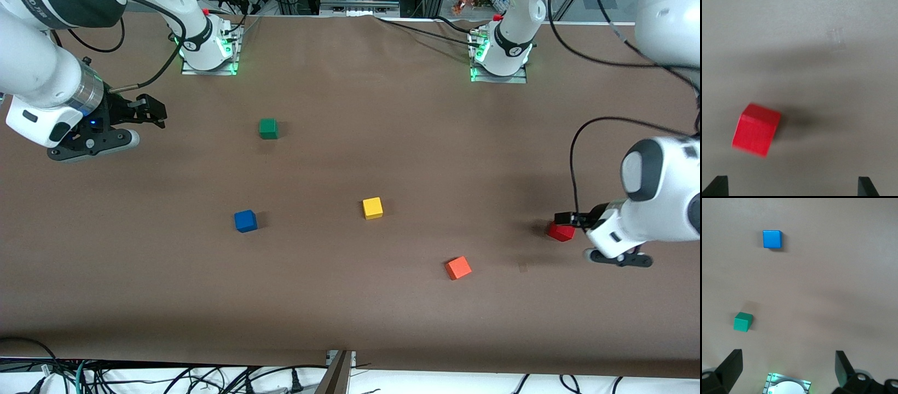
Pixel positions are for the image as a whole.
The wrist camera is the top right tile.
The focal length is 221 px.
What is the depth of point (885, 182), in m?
0.368
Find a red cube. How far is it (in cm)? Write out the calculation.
Position in the image: (755, 129)
Opposite edges: (748, 152), (763, 107)
Size in the image = √((763 − 748)² + (152 − 107)²) = 47 px
Physical size ≈ 6.6 cm
Depth = focal length × physical size / size in the image = 221 × 6.6 / 47 = 31.0 cm
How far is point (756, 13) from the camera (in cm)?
28.4
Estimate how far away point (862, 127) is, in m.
0.335
